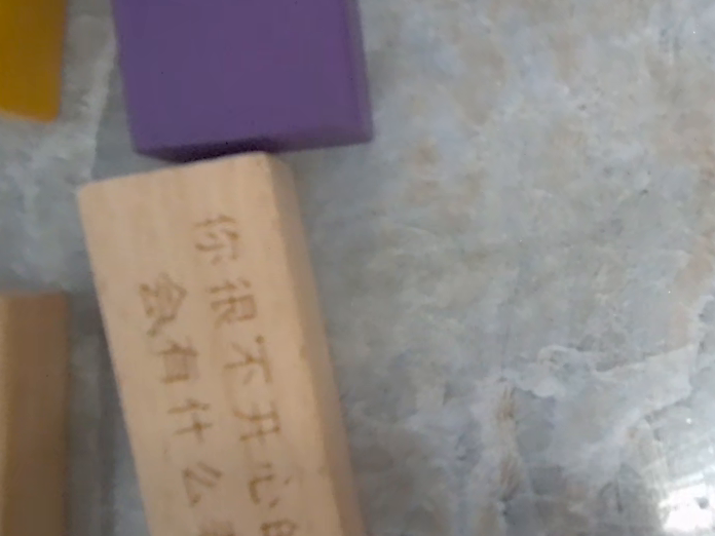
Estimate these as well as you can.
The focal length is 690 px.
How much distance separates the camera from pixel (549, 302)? 10.7 cm
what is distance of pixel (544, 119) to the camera 10.6 cm
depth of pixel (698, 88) 10.1 cm
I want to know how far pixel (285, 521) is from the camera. 10.0 cm
